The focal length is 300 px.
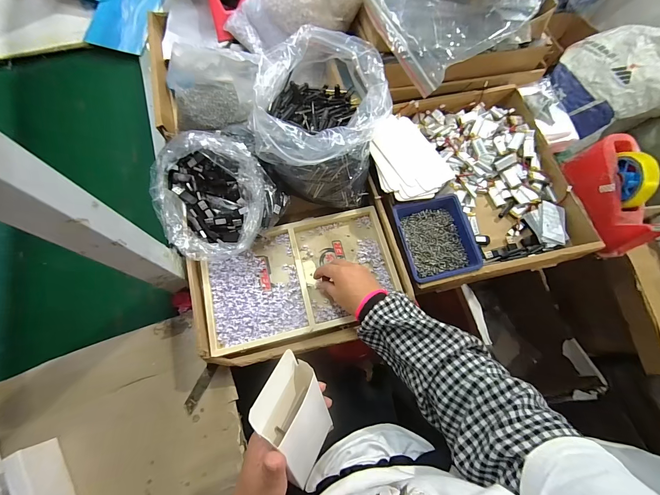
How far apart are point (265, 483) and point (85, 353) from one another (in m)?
0.432

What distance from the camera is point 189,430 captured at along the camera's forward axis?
0.455m

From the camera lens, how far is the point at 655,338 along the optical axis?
2.050ft

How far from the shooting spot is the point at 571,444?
233mm

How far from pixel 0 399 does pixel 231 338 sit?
0.361 m

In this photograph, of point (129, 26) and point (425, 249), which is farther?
point (129, 26)

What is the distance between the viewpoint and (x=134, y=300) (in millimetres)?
509

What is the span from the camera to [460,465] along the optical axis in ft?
0.933

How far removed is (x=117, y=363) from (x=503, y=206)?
29.43 inches

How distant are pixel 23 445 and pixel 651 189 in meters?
1.052

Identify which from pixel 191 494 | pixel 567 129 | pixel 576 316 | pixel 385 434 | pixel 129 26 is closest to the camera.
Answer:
pixel 385 434

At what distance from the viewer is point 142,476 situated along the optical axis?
43.5cm

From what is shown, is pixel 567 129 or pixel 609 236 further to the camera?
pixel 567 129

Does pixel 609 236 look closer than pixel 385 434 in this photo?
No

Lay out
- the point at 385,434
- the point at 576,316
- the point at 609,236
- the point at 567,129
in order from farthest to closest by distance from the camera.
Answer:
the point at 576,316 → the point at 567,129 → the point at 609,236 → the point at 385,434

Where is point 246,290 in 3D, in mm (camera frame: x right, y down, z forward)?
(-142, 73, 504)

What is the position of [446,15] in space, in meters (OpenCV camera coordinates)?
(0.203, -0.405, 0.516)

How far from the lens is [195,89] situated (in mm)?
557

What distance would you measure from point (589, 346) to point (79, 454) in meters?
1.199

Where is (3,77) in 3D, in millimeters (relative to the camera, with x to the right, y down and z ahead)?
(-724, -376, 656)

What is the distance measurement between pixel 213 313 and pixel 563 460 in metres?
0.453

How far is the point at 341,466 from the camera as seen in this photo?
347mm

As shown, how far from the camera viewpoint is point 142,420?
1.509 feet
